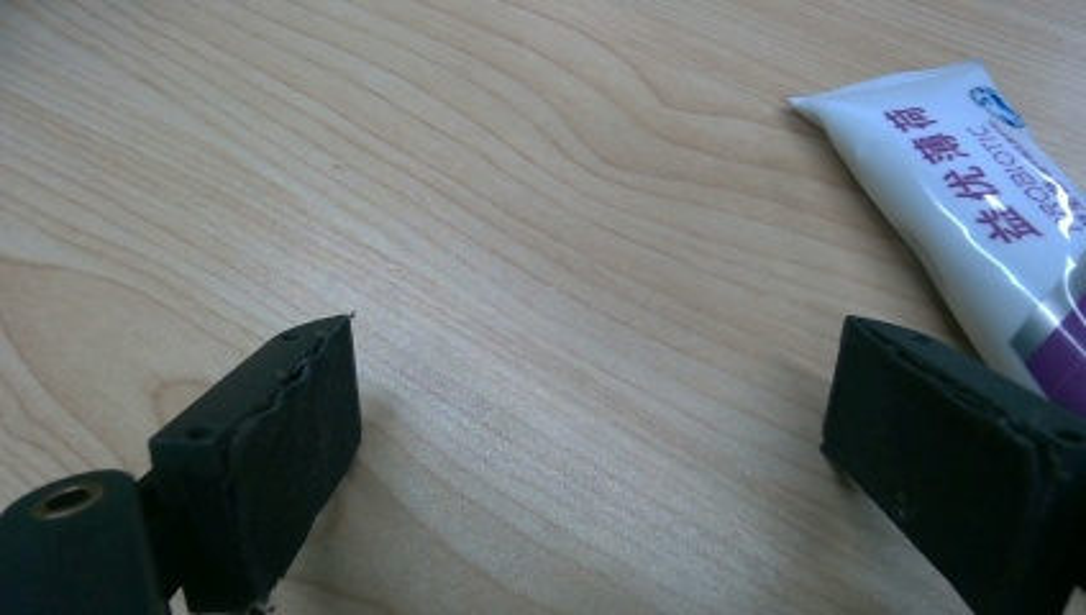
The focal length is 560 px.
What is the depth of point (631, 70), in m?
0.145
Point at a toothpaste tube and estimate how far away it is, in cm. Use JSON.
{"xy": [982, 206], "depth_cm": 10.1}
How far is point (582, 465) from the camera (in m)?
0.097
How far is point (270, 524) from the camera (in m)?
0.063
